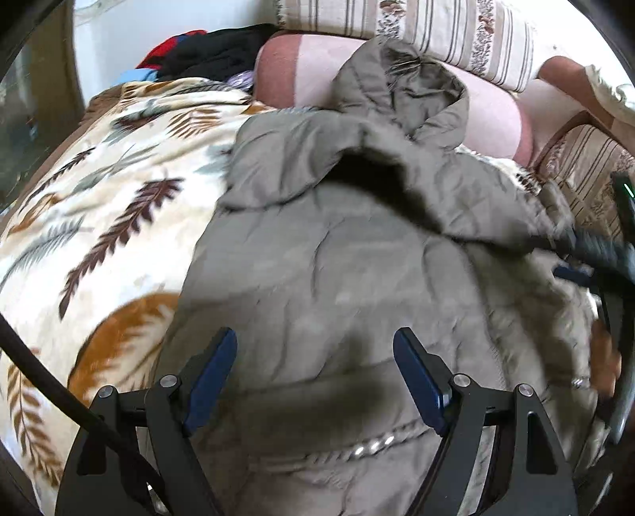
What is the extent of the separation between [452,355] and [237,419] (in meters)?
0.15

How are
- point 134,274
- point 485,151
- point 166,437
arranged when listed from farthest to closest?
point 485,151
point 134,274
point 166,437

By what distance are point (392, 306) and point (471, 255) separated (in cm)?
12.6

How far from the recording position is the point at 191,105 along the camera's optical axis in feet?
1.26

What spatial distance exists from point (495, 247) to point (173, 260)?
0.35 m

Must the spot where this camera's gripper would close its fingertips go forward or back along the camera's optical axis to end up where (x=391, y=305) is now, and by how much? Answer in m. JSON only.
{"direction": "forward", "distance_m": 0.037}

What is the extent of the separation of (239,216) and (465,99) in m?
0.50

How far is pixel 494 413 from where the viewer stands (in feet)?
0.18

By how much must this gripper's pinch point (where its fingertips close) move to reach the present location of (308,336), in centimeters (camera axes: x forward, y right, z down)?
(1.8, -0.5, 0.9)

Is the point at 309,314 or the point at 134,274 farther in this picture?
the point at 134,274

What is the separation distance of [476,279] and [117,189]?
42.7 centimetres

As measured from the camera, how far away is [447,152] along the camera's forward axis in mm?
350

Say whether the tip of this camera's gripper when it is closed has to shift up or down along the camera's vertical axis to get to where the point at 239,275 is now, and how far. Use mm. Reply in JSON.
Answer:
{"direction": "up", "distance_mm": 28}

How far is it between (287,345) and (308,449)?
0.07 metres

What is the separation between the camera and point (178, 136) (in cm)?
33.4

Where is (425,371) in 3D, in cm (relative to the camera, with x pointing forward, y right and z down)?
(7.8, 4.0, 3.9)

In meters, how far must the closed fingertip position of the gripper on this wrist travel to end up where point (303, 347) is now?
0.02

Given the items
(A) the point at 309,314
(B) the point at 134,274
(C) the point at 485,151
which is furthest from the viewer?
(C) the point at 485,151

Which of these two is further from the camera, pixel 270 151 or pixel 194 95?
pixel 194 95

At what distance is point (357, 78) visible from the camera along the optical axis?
1.044 feet

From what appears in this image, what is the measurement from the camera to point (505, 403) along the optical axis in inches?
2.16

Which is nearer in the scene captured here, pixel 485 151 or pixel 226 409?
pixel 226 409

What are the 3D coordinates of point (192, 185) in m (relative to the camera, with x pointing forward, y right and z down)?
(0.257, -0.149, -0.098)

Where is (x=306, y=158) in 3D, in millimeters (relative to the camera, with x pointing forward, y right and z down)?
(218, -9, -102)

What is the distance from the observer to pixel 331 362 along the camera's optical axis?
0.14 m

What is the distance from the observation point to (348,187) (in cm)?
24.6

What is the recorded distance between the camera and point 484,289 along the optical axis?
193mm
